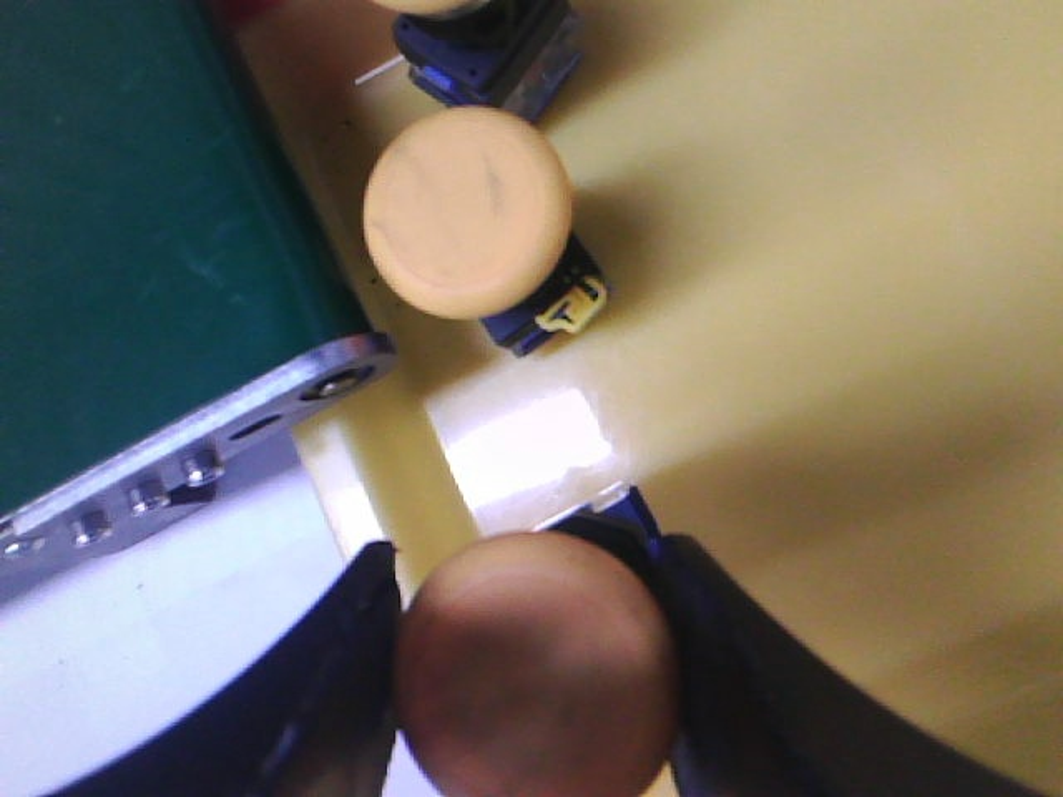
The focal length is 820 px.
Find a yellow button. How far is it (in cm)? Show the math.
Pixel: (467, 211)
Opposite edges: (391, 287), (542, 136)
Apparent size = √((542 − 391)² + (287 − 136)²) = 214 px
Real size ≈ 3.8 cm
Distance = focal length × real size ÷ apparent size = 820 × 3.8 ÷ 214 = 14.6 cm
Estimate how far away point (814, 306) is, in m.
0.206
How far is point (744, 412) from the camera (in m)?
0.207
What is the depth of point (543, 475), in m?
0.215
